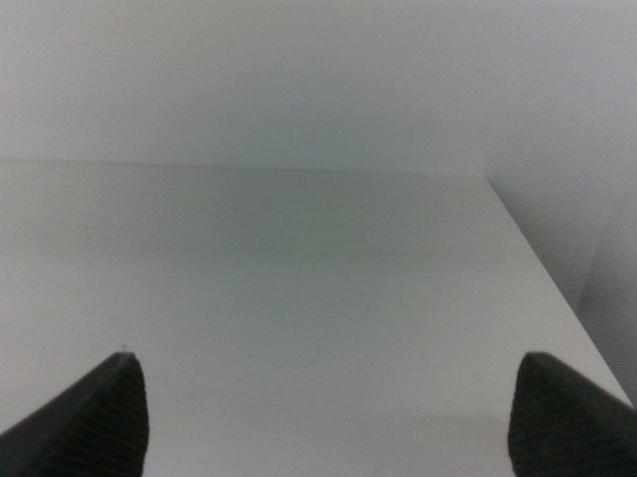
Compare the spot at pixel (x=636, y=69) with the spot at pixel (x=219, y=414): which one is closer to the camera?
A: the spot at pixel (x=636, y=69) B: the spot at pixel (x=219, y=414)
B
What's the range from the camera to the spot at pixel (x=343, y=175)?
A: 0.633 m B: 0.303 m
A
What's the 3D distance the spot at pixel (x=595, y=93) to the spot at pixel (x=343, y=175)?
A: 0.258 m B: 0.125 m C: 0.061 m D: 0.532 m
A
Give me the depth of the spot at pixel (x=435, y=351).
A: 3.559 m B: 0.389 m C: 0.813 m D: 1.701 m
B
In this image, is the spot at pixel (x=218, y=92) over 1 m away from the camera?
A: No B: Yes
A
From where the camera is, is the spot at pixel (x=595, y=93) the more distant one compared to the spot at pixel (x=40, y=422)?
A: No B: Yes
B
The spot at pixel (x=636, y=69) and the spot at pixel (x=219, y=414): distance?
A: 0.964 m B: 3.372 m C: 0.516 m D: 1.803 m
C
